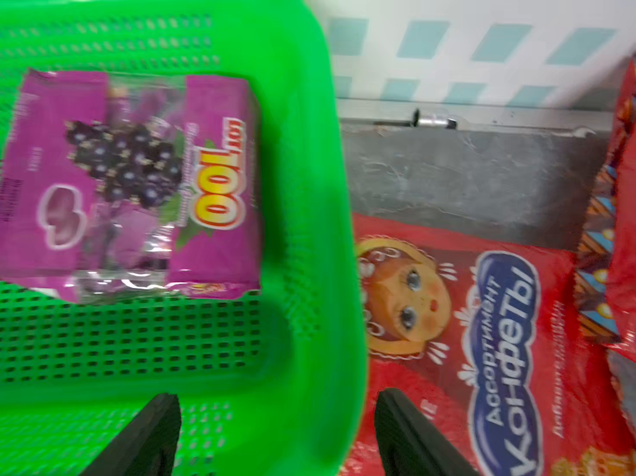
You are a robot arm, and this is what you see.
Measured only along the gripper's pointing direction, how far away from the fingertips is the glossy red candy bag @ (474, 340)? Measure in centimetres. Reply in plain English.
Only counting the approach direction, the glossy red candy bag @ (474, 340) is forward of the fingertip plane by 6.7 centimetres.

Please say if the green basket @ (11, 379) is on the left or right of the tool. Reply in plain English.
With respect to the fingers, the green basket @ (11, 379) is located on the left.

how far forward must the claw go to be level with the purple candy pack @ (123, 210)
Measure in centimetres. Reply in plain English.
Only counting the approach direction, the purple candy pack @ (123, 210) is forward of the fingertip plane by 10.4 centimetres.

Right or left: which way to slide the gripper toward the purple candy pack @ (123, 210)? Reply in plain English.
For alignment with the purple candy pack @ (123, 210), the direction of travel is left.

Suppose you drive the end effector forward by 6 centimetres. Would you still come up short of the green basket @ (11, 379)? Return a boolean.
True

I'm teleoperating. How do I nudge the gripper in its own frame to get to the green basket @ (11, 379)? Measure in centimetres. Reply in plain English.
In the end effector's frame, the offset from the fingertips to the green basket @ (11, 379) is 19.6 centimetres to the left, 8.6 centimetres down and 8.6 centimetres forward.

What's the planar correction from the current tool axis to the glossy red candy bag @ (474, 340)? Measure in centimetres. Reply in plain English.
The in-plane displacement from the gripper axis to the glossy red candy bag @ (474, 340) amounts to 11.3 centimetres to the right and 3.0 centimetres down.

